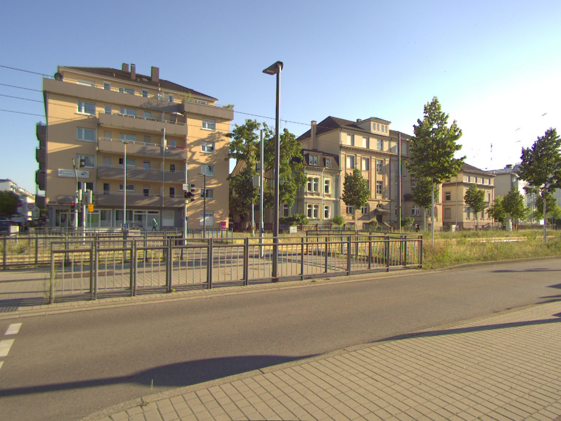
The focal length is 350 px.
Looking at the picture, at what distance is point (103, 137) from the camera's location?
37534mm

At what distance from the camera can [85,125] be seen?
120 feet

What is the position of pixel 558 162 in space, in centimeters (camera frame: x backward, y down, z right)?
(-1834, -237, 1437)

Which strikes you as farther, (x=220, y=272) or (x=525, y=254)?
(x=525, y=254)

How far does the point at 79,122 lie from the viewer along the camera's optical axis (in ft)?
119

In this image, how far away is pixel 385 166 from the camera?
62796 millimetres

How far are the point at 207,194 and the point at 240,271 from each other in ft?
116

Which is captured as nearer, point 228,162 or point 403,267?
point 403,267

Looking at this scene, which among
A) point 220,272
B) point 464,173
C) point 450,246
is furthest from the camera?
point 464,173

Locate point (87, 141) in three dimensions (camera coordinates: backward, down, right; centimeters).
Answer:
(-3653, -710, -2074)

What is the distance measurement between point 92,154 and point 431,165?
35496 mm

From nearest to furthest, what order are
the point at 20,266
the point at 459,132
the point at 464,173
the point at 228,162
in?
1. the point at 20,266
2. the point at 459,132
3. the point at 228,162
4. the point at 464,173

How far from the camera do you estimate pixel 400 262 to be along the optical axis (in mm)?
10647

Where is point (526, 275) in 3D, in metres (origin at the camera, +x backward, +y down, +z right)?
(-9.22, 1.64, 6.43)

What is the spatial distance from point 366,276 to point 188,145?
36616 millimetres

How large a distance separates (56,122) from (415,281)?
39.0 meters

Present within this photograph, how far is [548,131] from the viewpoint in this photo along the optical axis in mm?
18859

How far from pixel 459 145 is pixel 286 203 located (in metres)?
31.4

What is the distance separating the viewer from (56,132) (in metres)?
35.0

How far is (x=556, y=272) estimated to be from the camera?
9783 mm

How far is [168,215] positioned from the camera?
4128 cm

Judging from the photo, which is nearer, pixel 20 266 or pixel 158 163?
pixel 20 266

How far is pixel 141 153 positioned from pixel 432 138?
34.1 metres
